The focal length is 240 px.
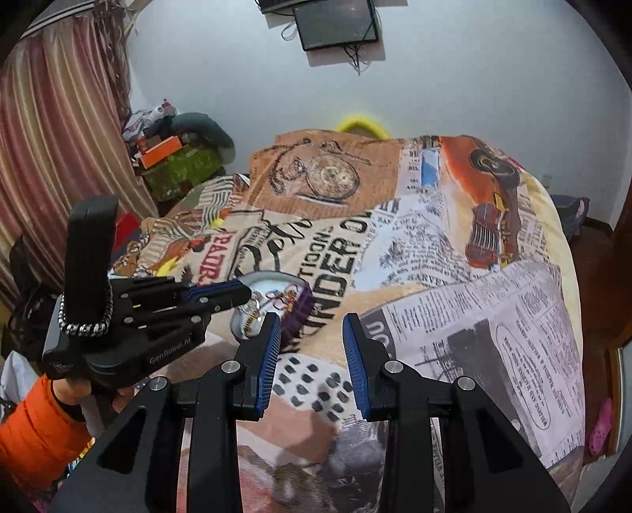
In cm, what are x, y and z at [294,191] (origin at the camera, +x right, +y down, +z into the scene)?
(-3.1, -16.2, 54.9)

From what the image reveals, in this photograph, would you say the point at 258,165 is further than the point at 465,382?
Yes

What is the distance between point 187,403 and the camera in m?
0.06

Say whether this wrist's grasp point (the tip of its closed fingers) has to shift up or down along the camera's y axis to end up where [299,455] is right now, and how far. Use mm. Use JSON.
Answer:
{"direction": "down", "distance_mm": 108}

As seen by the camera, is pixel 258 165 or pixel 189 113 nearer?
pixel 258 165

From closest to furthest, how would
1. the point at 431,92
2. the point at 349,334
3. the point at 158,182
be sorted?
the point at 349,334, the point at 431,92, the point at 158,182

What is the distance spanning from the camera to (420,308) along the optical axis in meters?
0.22

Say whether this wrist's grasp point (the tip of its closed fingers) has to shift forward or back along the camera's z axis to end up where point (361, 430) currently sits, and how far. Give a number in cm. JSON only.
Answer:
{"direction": "forward", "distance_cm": 1.9}

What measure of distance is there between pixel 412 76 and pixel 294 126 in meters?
0.77

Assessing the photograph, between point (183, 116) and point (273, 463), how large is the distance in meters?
1.73

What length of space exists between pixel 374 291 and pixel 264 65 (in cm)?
146.9

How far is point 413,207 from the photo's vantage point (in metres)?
0.37

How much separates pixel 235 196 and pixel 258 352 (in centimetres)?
98.9

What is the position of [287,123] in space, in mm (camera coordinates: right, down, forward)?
(-125, -845, 1331)

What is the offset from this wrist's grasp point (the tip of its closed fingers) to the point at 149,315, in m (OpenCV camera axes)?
(-0.107, 0.000, 0.007)

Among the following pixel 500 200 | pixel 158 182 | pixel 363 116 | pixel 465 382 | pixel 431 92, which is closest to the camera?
pixel 465 382

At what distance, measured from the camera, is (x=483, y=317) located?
0.668ft

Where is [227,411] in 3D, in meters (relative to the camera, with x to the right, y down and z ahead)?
(-0.024, 0.044, 0.059)

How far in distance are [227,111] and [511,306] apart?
1.76 meters

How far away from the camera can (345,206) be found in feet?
1.74

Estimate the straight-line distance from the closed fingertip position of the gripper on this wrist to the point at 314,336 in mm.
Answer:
112

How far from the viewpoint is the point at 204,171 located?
4.987ft

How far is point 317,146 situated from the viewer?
59.3cm

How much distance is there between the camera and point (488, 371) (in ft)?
0.55

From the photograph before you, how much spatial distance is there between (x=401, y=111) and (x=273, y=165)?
0.94 meters

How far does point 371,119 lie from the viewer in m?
1.15

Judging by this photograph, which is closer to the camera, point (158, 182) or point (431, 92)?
point (431, 92)
